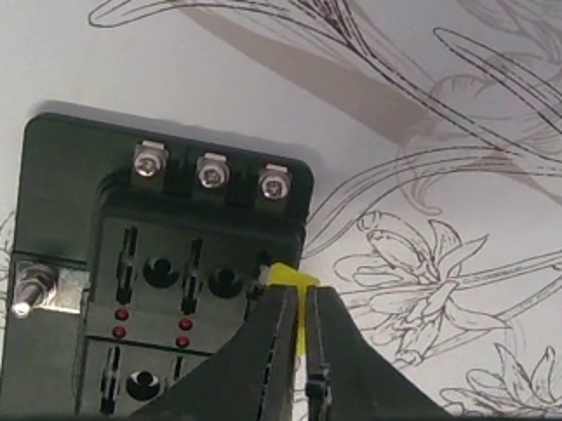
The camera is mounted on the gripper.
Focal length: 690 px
please estimate depth for the black fuse box near (133, 280)
Answer: Its depth is about 6.3 inches.
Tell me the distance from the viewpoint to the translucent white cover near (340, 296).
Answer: I can't answer that: there isn't a translucent white cover in the photo.
